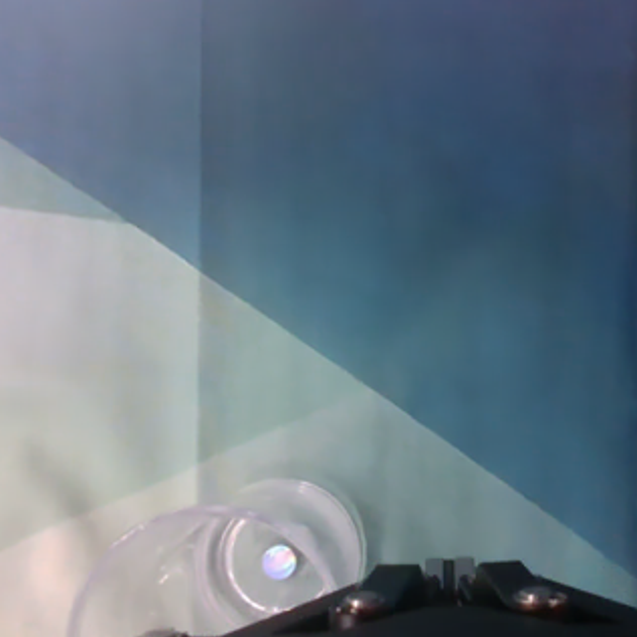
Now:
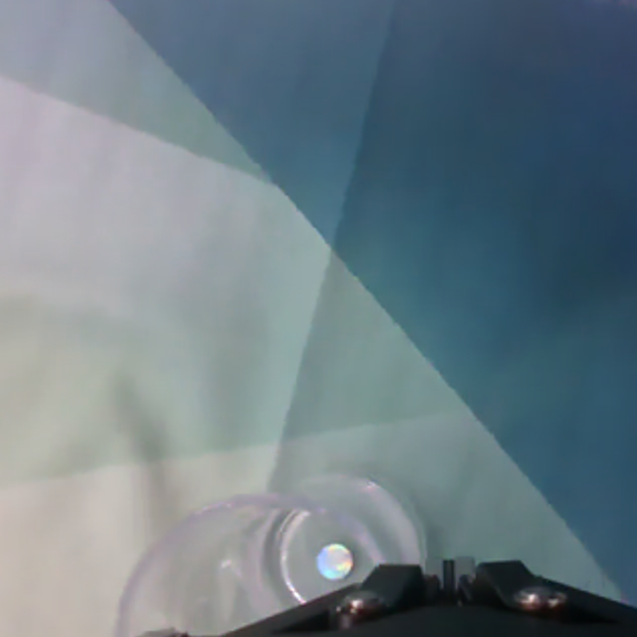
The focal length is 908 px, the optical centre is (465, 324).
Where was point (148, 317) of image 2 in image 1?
[38, 379]
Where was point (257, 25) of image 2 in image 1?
[71, 73]
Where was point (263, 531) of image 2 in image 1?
[205, 544]
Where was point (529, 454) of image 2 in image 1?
[434, 415]
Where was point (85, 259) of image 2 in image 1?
out of view
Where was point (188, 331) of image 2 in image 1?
[81, 383]
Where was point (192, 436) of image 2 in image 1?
[111, 481]
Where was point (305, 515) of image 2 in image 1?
[243, 522]
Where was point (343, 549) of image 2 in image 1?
[285, 549]
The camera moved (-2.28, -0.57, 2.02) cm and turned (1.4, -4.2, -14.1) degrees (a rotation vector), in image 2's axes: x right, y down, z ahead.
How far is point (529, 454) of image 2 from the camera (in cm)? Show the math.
In image 1: (434, 415)
Lens distortion: small
With the camera's turn undone = (434, 415) rotated by (-1.4, 4.2, 14.1) degrees = (476, 435)
Shift in x = 476 - 529 = -53 px
Pixels from centre = 476 - 465 = 11 px
Depth = (focal length * move right - pixels from centre * move ahead) / shift = (908 * (-2.28) - 11 * 2.02) / (-53) = (-2070.24 - 22.22) / (-53) = -2092.46 / (-53) = 39.5 cm
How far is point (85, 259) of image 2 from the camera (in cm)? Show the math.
In image 1: out of view, so can't triangulate
Estimated depth: about 41.6 cm
